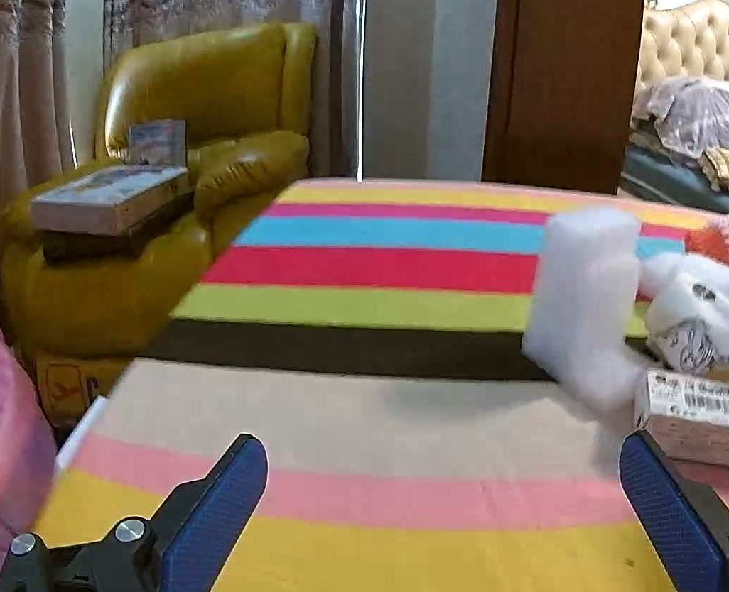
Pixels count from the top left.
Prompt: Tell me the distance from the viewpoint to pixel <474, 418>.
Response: 187 mm

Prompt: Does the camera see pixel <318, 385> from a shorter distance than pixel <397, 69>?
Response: yes

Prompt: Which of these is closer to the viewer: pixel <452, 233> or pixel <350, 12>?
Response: pixel <452, 233>

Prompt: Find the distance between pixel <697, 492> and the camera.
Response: 65 mm

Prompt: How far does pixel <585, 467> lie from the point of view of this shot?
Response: 155 mm

